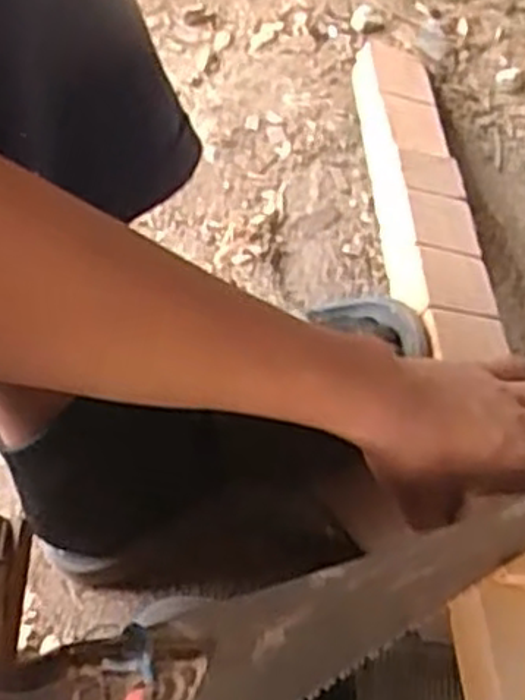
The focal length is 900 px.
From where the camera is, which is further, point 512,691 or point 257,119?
point 257,119

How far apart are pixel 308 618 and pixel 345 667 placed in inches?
1.76

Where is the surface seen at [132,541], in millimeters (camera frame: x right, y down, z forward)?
(-77, 114, 562)

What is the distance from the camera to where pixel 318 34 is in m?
0.772

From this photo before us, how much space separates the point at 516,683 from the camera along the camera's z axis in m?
0.414

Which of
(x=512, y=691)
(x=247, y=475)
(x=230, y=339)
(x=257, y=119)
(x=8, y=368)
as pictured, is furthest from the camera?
(x=257, y=119)

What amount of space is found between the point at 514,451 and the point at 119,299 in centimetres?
22.4

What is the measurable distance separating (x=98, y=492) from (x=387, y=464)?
189 mm

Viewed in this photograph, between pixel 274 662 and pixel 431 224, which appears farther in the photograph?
pixel 431 224

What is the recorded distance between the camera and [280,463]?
54.1 centimetres

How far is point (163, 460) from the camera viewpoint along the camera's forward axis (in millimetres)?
534

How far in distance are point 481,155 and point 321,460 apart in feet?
1.014

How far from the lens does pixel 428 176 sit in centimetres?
61.2

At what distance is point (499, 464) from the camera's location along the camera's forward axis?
1.450 ft

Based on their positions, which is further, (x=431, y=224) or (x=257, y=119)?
(x=257, y=119)

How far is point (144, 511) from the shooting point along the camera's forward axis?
55.2 cm

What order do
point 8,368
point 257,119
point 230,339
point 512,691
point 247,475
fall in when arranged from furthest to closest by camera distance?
point 257,119 > point 247,475 > point 512,691 > point 230,339 > point 8,368

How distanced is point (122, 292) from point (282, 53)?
0.507m

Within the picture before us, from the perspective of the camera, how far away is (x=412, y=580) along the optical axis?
1.320 feet

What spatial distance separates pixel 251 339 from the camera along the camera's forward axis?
1.238ft

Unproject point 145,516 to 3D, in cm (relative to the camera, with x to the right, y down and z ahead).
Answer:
(-6.8, 9.8, 55.4)

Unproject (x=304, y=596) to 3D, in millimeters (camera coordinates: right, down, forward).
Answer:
(18, 99, 373)

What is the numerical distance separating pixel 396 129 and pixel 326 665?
38.9 cm
